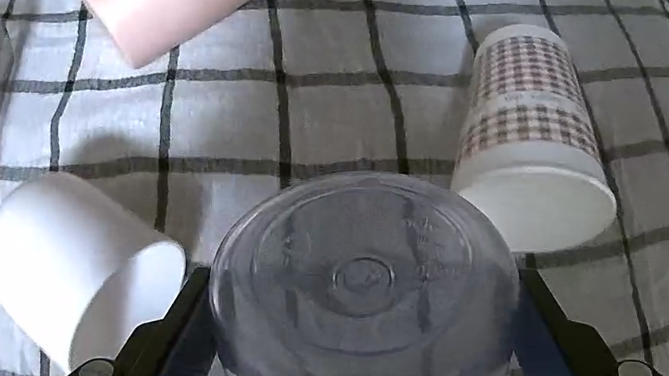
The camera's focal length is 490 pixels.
Q: Figure out the length of the paper cup seen at (527, 168). (Unit: centimeters) Roughly is fine.
A: 11 centimeters.
Q: What is the distance between the camera and the paper cup seen at (527, 168)? (Unit: centimeters) Roughly is fine.
A: 17 centimeters.
